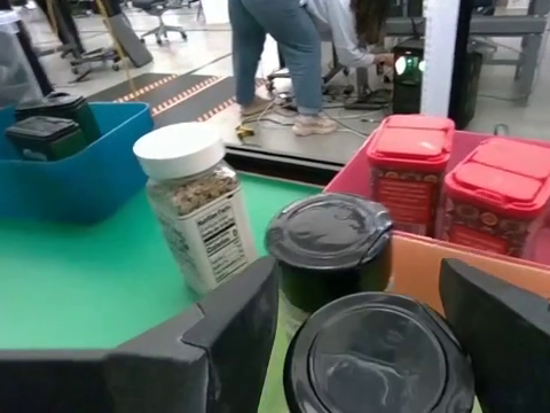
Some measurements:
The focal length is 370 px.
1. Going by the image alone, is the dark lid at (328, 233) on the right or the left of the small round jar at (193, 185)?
right
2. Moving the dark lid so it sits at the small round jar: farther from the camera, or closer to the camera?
farther
